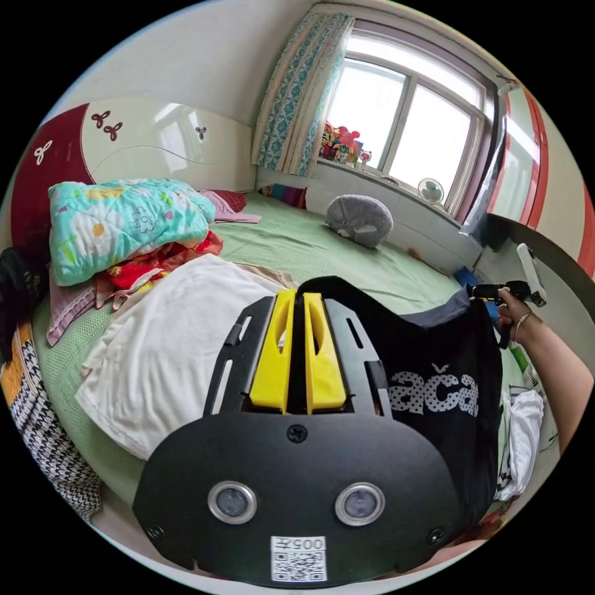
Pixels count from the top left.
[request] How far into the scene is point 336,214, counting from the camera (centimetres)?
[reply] 101.9 cm
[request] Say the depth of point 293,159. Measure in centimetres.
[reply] 107.6 cm
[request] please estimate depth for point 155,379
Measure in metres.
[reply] 0.135 m
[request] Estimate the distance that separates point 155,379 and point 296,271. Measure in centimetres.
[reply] 48.1 cm
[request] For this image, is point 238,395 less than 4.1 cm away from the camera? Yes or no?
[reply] no
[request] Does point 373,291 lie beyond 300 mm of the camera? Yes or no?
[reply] yes
